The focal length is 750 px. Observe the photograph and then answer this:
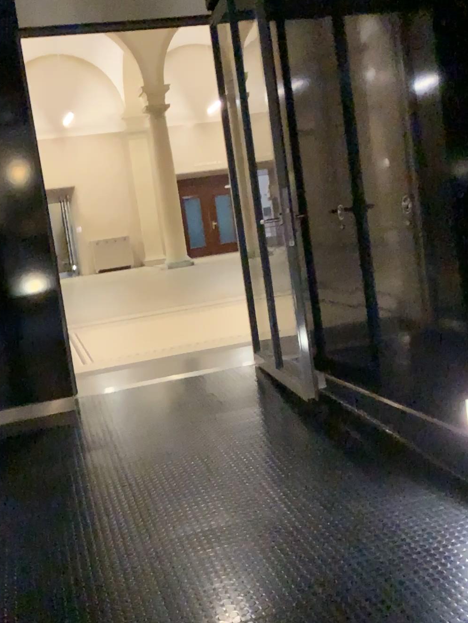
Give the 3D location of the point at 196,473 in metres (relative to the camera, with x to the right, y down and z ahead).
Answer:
(-0.18, 0.77, 3.59)

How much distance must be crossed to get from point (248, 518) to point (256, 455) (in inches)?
27.0

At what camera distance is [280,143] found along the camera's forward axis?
4072 mm

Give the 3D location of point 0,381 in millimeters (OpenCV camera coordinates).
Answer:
(-1531, 463, 4860)

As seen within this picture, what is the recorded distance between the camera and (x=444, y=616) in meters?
2.31

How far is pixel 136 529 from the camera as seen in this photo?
3.08 meters

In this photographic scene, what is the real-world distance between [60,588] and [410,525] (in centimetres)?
132

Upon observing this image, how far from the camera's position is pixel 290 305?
4611 millimetres

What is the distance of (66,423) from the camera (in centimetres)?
441

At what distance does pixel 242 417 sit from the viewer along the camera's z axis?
4380mm

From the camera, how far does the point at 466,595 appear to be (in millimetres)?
2413

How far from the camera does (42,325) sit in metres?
4.87

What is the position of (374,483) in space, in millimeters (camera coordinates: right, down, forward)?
(614, 751, 3316)

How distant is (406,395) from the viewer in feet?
12.1

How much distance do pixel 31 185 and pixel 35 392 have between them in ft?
4.37
